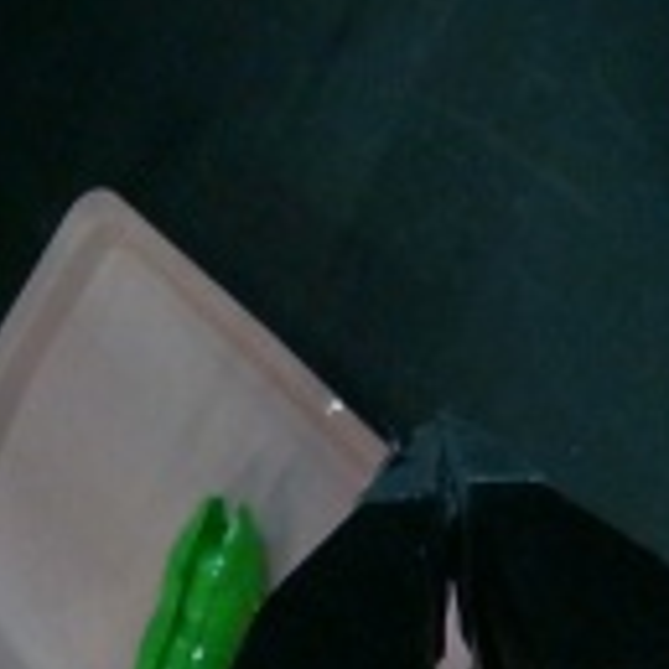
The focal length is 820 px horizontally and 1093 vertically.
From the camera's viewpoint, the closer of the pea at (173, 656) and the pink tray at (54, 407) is the pea.
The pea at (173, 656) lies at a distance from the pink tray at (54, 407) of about 0.114 m.
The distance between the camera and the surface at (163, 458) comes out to 0.326 m.
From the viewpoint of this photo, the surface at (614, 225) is 0.272 m away.
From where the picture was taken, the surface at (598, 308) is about 0.268 m away.
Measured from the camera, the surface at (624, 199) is 0.272 m away.
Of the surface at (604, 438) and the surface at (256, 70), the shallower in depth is the surface at (604, 438).
